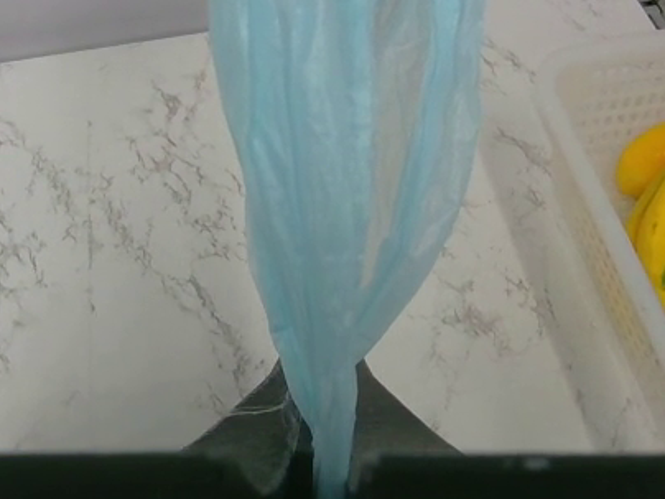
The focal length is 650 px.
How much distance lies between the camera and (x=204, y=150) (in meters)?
0.53

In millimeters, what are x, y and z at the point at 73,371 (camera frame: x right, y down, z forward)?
(-175, 82, 432)

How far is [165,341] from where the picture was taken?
44.2 cm

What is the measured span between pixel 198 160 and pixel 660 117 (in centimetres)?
35.7

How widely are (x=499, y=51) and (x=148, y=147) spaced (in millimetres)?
320

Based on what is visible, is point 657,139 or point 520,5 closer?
point 657,139

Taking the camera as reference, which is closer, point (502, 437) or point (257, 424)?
point (257, 424)

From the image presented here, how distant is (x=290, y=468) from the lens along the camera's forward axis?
0.230 ft

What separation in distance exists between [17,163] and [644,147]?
485mm

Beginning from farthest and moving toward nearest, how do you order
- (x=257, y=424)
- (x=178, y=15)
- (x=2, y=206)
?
(x=178, y=15), (x=2, y=206), (x=257, y=424)

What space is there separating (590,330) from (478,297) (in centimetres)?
7.8

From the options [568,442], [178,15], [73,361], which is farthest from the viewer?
[178,15]

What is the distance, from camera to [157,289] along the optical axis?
46.2 cm

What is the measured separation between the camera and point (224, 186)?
0.51 m

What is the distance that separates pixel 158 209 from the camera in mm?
497

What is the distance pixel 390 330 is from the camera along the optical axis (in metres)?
0.44

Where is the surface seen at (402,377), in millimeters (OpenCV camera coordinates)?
(46, 85, 426)

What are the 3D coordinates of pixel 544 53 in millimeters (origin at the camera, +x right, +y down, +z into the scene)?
(190, -176, 576)

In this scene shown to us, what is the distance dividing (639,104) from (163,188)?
0.36 m

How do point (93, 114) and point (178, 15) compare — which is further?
point (178, 15)

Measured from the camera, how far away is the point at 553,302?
17.79 inches

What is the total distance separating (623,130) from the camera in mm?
478

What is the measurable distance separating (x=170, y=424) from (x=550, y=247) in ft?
0.97
